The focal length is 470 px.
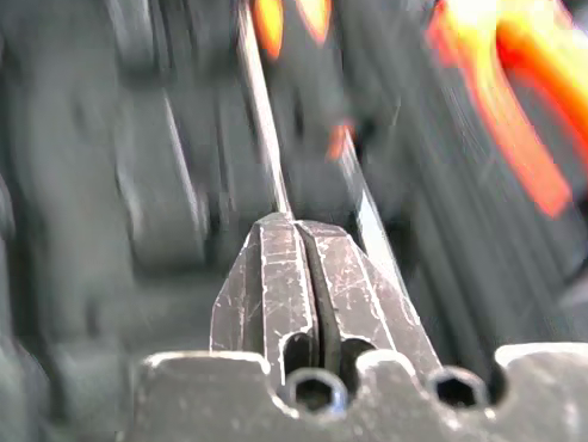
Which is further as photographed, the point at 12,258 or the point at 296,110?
the point at 296,110

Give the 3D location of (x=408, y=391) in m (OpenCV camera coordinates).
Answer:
(0.014, 0.022, 0.061)

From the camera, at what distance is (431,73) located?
0.171 m

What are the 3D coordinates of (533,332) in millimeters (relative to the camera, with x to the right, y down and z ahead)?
(74, 34, 151)

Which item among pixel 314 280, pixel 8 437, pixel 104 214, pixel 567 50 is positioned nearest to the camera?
pixel 314 280

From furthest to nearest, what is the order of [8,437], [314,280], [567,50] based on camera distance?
1. [567,50]
2. [8,437]
3. [314,280]

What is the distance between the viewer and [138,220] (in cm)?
14.5

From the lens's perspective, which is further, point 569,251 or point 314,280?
point 569,251

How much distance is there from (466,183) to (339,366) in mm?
114

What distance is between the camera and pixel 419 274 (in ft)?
0.522

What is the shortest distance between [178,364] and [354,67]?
142 mm

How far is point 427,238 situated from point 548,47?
0.094 metres

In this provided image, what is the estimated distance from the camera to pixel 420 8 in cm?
17.3

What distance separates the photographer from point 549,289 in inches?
6.21

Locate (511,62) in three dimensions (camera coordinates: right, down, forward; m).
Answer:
(0.084, -0.062, 0.190)

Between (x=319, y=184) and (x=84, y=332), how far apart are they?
8.7cm

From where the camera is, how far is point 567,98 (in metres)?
0.184

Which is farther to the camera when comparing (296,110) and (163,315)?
(296,110)

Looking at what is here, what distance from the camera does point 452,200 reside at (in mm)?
162

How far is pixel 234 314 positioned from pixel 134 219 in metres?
0.084

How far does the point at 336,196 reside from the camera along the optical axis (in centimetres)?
16.1

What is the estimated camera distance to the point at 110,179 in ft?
0.493

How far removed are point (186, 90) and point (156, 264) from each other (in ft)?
0.225
